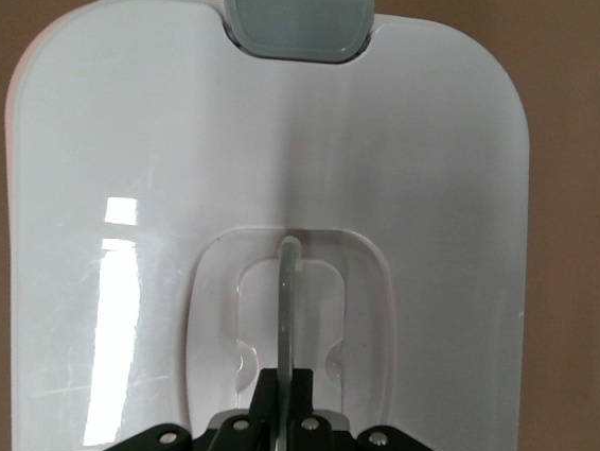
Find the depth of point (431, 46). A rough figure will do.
175mm.
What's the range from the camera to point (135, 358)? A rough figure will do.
181mm.
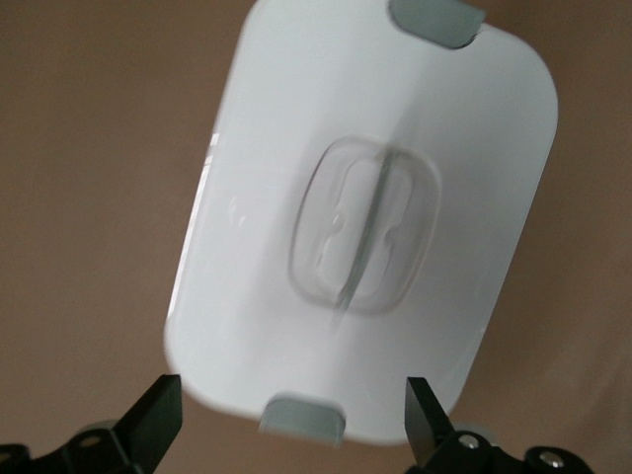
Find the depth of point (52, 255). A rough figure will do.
395mm.
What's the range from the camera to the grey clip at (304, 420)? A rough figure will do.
294mm.
